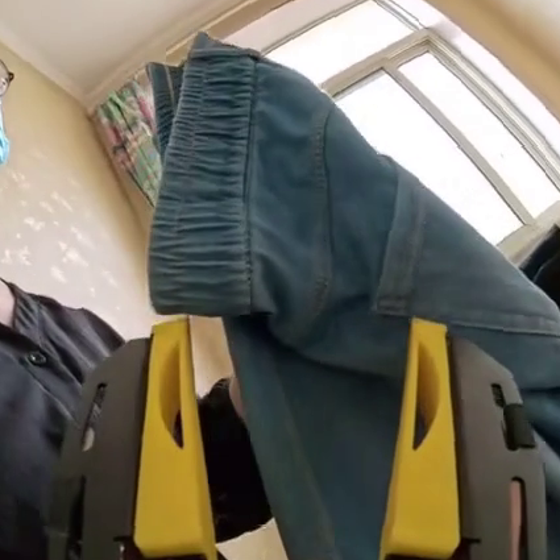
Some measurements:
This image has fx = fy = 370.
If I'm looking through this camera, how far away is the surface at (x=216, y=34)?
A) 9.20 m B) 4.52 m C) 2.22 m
C
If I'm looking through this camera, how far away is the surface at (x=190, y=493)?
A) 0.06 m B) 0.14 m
A
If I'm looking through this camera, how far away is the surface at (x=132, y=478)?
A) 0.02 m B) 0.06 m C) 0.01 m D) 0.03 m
B
